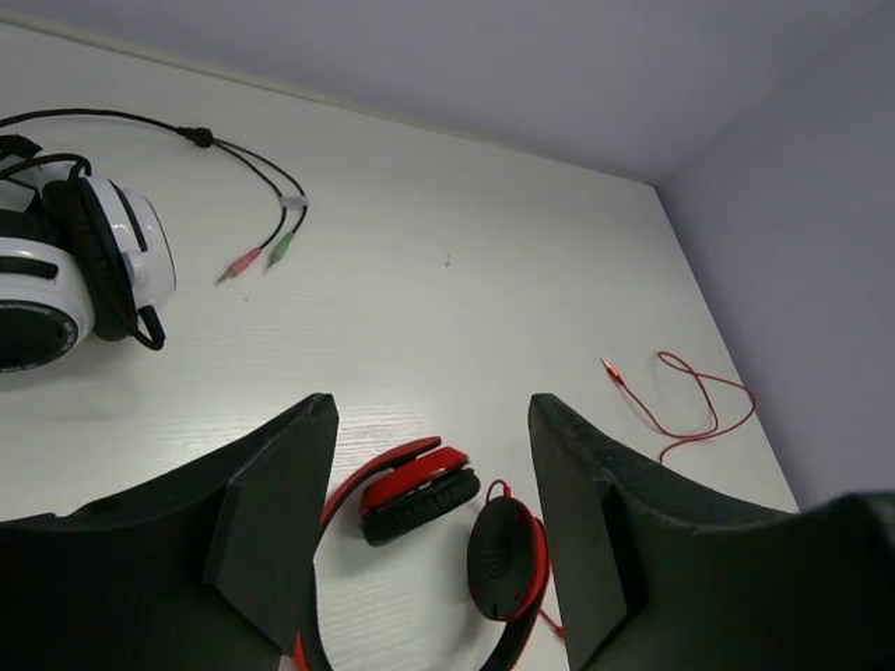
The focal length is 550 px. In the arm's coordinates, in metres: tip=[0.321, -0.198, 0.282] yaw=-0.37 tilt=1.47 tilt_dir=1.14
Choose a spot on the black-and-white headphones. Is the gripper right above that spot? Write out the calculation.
Black-and-white headphones: pixel (86, 255)
Going straight down, the gripper lands at: (233, 565)
Gap right in the picture ~ -0.124 m
Gap up in the picture ~ 0.135 m
Picture right, in the arm's axes = (cos(yaw), sin(yaw)) = (cos(-0.37), sin(-0.37)) = (0.932, -0.362)
Picture up, in the arm's axes = (-sin(yaw), cos(yaw)) = (0.362, 0.932)
Move = gap right * picture right + gap up * picture up = -0.124 * (0.932, -0.362) + 0.135 * (0.362, 0.932) = (-0.067, 0.171) m
New position = tip + move = (0.321, -0.198) + (-0.067, 0.171) = (0.254, -0.027) m
Distance to move = sqrt((-0.067)**2 + 0.171**2) = 0.184 m
Lined up (within 0.02 m)? 0.184 >= 0.02, so no
